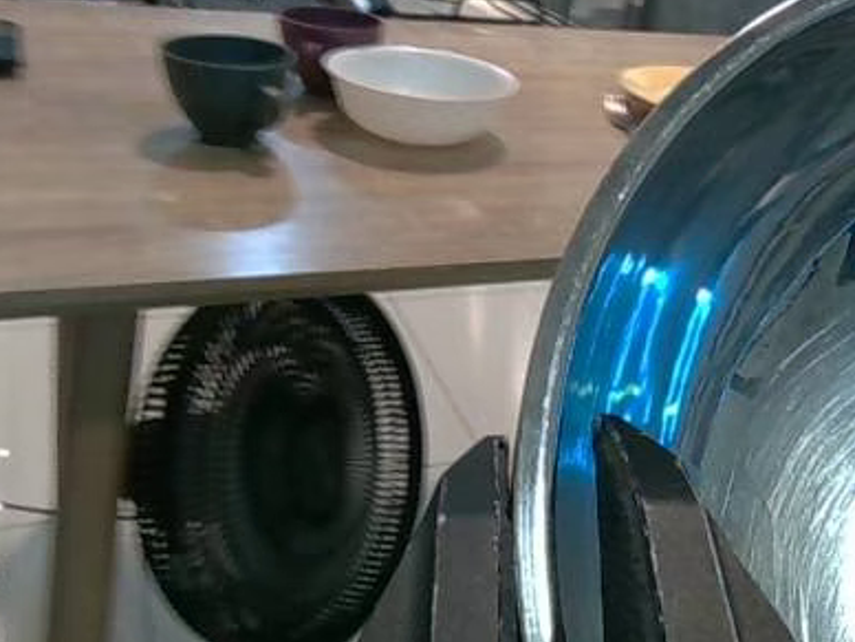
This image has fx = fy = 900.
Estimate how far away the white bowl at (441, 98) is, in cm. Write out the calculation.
Real size ≈ 12.6 cm
Opposite edges: (332, 87), (501, 105)
Size in the image = √((501 − 332)² + (105 − 87)²) = 170 px
Depth = focal length × real size / size in the image = 900 × 12.6 / 170 = 66.7 cm
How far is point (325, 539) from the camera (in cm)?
76.1
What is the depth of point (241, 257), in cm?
48.6
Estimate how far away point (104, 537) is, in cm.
62.6
